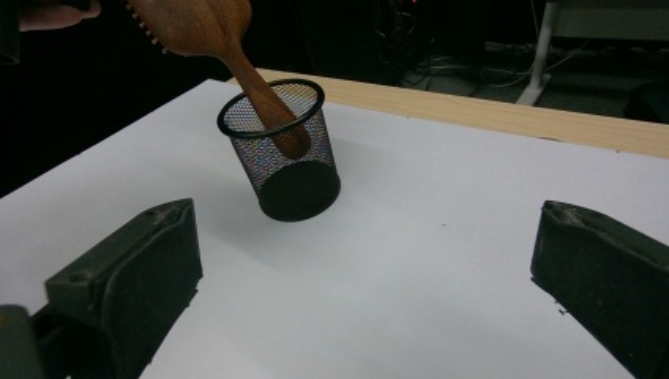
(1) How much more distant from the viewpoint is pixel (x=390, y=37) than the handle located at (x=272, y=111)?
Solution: 1.508 m.
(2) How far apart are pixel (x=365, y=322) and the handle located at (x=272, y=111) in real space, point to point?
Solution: 0.176 m.
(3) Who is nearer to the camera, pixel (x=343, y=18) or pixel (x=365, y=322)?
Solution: Pixel (x=365, y=322).
